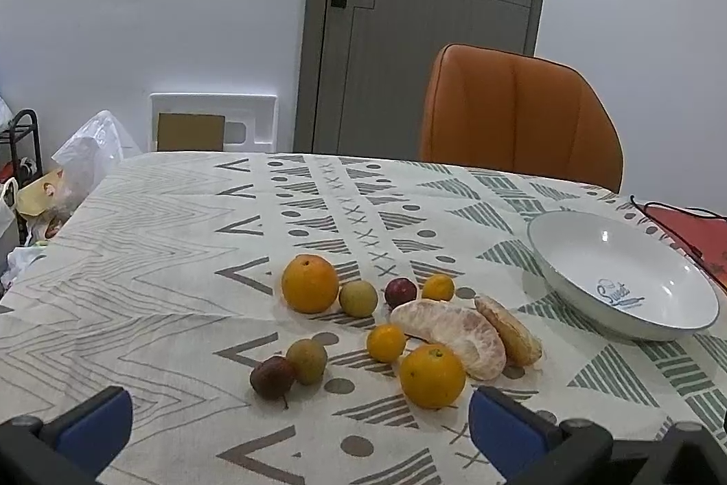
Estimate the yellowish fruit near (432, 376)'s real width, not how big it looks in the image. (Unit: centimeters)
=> ~3.7 centimeters
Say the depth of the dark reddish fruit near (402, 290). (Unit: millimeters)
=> ~375 millimeters
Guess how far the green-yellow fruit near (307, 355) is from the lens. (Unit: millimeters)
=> ~302 millimeters
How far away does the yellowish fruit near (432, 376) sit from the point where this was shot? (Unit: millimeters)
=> ~285 millimeters
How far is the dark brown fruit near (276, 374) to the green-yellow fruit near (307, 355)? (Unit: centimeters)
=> ~2.5 centimeters
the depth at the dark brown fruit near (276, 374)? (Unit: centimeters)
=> ~28.7 centimeters
